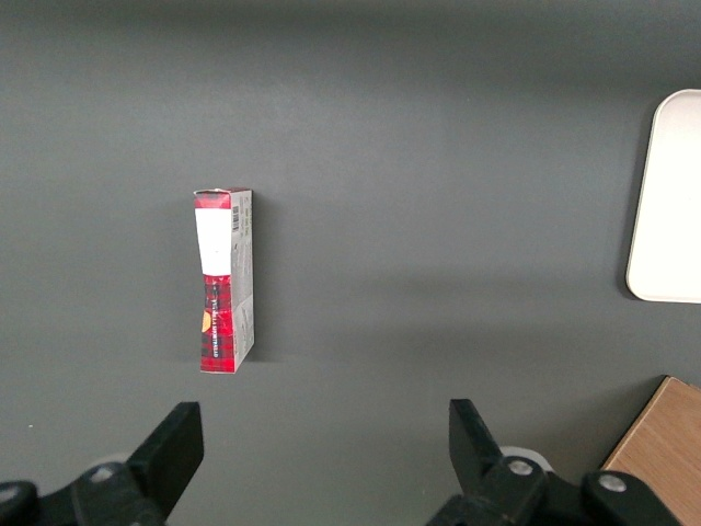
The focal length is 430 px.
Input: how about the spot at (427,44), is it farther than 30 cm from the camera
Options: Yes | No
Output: Yes
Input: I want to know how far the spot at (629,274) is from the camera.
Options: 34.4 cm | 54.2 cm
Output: 54.2 cm
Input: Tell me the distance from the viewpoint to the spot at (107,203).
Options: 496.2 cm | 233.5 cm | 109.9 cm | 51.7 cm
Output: 51.7 cm
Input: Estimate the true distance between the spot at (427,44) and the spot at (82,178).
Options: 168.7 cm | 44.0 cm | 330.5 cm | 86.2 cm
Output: 44.0 cm
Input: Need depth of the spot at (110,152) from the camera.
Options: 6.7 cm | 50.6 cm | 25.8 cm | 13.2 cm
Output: 50.6 cm
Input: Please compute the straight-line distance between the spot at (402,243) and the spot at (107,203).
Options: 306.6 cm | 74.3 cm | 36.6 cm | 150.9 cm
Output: 36.6 cm
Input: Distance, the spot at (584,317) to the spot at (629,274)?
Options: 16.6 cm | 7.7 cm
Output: 7.7 cm
